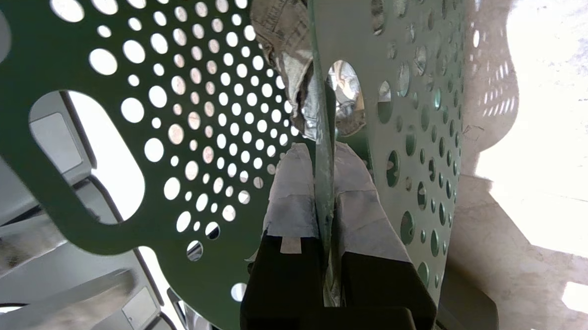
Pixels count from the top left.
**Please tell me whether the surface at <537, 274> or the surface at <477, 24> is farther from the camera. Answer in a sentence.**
The surface at <537, 274> is further away.

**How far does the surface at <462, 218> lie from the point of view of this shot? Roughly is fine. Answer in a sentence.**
That's 478 mm.

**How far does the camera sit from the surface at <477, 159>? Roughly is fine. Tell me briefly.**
Looks like 421 mm.

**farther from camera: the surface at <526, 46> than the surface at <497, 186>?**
Nope.

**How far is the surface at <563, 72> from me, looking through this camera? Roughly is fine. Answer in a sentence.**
Its depth is about 329 mm.

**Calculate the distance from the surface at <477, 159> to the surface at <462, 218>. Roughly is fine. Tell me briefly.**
Around 104 mm, point to point.

